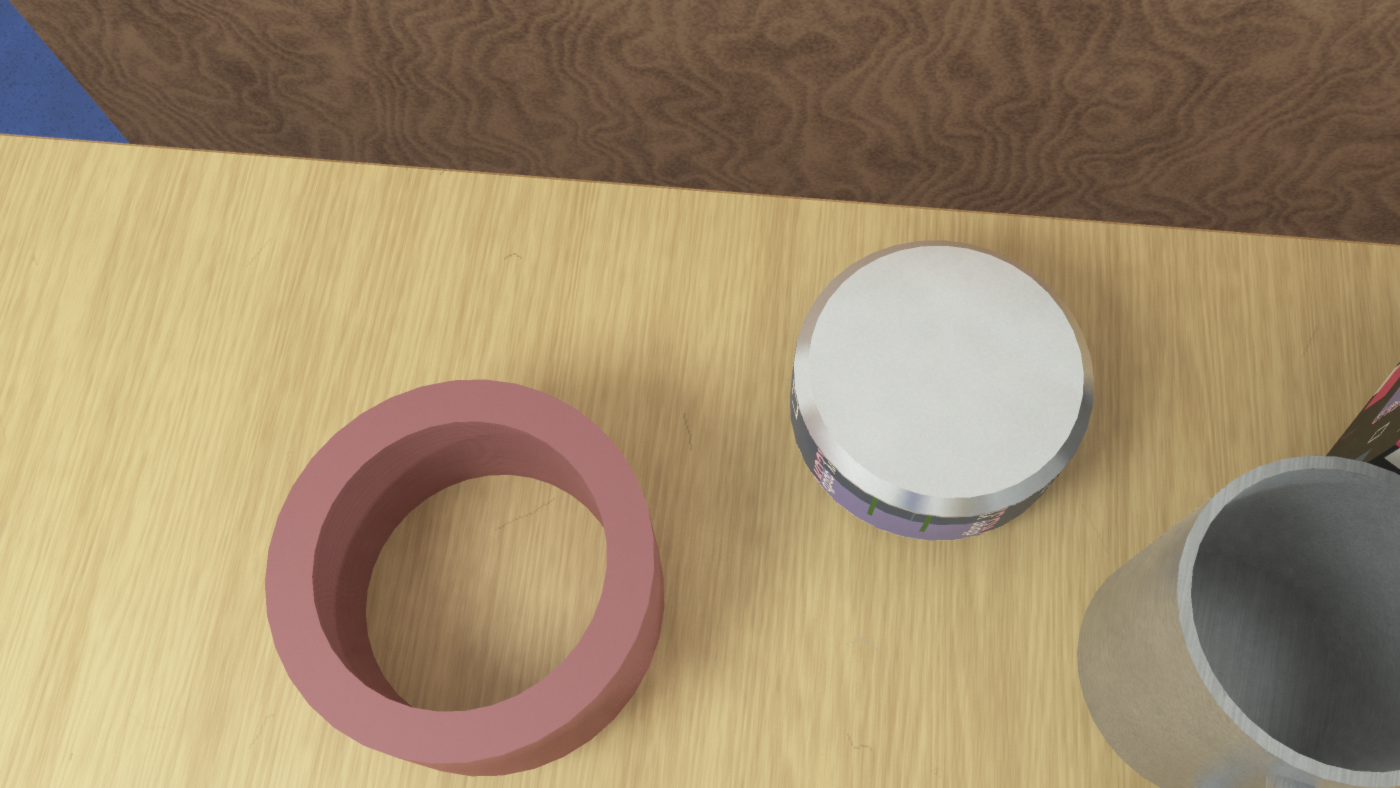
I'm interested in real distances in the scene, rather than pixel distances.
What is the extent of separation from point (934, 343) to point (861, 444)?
0.123ft

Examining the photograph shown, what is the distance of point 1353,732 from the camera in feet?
1.025

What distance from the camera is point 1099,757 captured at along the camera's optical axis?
33.3 cm

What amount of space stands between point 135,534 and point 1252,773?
31.3 cm

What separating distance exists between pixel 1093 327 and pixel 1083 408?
5.5 cm

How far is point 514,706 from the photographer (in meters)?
0.295

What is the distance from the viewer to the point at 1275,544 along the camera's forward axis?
0.328 meters

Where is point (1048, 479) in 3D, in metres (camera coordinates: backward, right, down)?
(-0.329, 0.096, 0.023)

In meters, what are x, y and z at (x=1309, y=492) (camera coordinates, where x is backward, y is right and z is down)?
(-0.291, 0.148, 0.024)

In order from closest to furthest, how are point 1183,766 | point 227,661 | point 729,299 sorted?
1. point 1183,766
2. point 227,661
3. point 729,299

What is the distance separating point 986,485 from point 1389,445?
0.097 meters

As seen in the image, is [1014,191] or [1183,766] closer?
[1183,766]

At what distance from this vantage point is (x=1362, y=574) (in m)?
0.309

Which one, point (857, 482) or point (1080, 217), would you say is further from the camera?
point (1080, 217)

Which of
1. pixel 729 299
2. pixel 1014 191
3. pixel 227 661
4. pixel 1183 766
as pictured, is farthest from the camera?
pixel 1014 191

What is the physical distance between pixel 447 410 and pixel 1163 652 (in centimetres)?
18.9

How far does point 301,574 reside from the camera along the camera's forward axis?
30.9 centimetres

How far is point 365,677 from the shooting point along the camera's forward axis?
0.315m

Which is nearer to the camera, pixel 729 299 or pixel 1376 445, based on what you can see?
pixel 1376 445

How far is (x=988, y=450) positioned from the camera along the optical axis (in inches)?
12.96

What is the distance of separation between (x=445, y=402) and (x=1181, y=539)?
0.618 ft

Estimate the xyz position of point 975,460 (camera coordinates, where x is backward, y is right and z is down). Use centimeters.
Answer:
(-32.8, 7.5, 1.8)

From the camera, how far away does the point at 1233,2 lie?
579 millimetres
